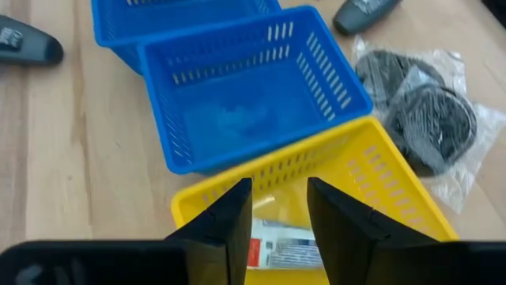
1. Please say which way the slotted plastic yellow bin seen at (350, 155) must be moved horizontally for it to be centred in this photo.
Left.
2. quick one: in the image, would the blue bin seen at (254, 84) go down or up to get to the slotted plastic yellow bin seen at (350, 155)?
Down.
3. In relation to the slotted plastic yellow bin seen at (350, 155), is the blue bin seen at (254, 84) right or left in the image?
Left.
